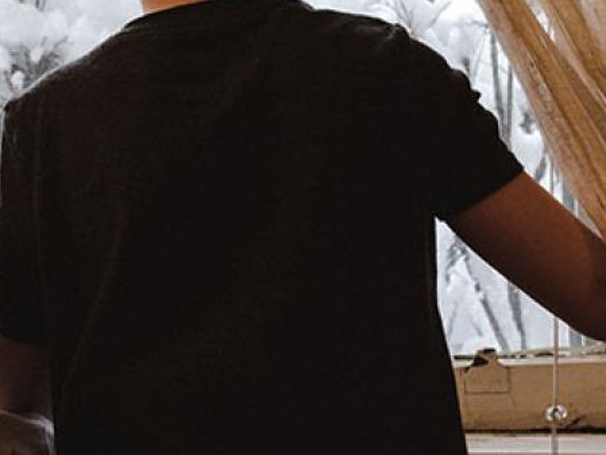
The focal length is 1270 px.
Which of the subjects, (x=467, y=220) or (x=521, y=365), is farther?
(x=521, y=365)

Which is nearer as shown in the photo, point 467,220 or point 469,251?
point 467,220

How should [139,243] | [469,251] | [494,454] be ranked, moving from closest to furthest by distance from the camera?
1. [139,243]
2. [494,454]
3. [469,251]

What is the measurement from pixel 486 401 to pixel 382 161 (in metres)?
0.50

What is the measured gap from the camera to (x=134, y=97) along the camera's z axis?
0.87 meters

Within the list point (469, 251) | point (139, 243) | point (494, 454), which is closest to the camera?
point (139, 243)

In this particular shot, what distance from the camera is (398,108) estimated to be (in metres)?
0.87

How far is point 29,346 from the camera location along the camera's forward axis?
97 centimetres

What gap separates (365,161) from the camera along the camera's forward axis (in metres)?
0.86

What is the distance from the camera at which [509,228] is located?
2.93 ft

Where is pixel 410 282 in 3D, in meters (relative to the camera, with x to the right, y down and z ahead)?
(0.07, 0.04, 0.88)

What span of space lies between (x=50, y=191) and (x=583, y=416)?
637 millimetres

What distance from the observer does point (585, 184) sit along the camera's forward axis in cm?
96

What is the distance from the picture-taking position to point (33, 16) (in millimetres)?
1325

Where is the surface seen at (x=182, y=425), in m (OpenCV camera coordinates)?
(-0.08, 0.13, 0.84)

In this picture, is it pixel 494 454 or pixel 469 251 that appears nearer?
pixel 494 454

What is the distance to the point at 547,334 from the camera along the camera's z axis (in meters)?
1.32

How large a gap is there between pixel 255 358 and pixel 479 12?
640 millimetres

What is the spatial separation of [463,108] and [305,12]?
13 centimetres

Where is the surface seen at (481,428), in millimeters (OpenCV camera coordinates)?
(176, 199, 1286)

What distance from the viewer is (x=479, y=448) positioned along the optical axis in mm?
1153

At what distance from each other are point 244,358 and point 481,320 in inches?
20.9

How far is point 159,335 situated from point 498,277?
21.5 inches
